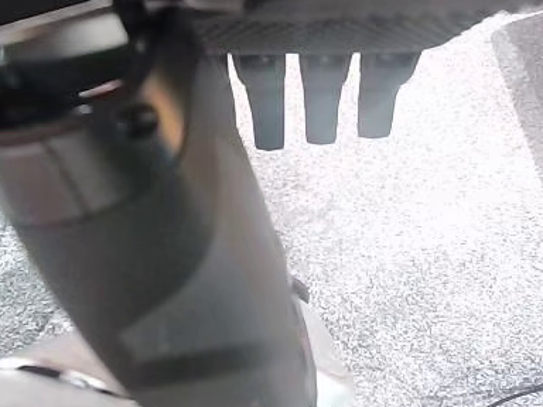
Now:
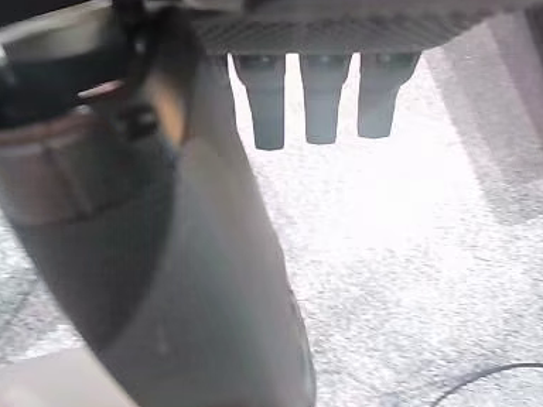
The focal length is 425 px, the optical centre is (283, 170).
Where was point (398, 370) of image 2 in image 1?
[442, 375]
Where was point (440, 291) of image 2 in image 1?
[493, 299]
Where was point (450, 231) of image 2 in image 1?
[509, 238]
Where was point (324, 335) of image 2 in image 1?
[369, 330]
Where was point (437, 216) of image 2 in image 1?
[496, 222]
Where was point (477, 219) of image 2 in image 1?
[539, 229]
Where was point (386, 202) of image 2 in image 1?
[443, 203]
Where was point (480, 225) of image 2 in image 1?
[542, 235]
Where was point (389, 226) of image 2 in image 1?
[444, 228]
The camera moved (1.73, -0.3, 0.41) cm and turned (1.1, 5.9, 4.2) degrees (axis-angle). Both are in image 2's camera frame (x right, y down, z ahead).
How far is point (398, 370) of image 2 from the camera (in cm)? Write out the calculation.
In image 1: (442, 375)
Lens distortion: small
With the camera's turn undone = (442, 375) rotated by (-1.1, -5.9, -4.2) degrees = (409, 368)
Disparity in x = 409 - 398 = 11 px
Pixels from centre = 409 - 283 = 126 px
Depth = (focal length × move right - pixels from centre × move ahead) / disparity = (425 × 1.73 - 126 × 0.41) / 11 = (735.25 - 51.66) / 11 = 683.59 / 11 = 62.1 cm
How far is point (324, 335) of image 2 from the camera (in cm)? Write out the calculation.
In image 1: (369, 330)
Lens distortion: small
With the camera's turn undone = (369, 330) rotated by (-1.1, -5.9, -4.2) degrees = (336, 332)
Disparity in x = 336 - 324 = 12 px
Pixels from centre = 336 - 283 = 53 px
Depth = (focal length × move right - pixels from centre × move ahead) / disparity = (425 × 1.73 - 53 × 0.41) / 12 = (735.25 - 21.73) / 12 = 713.52 / 12 = 59.5 cm
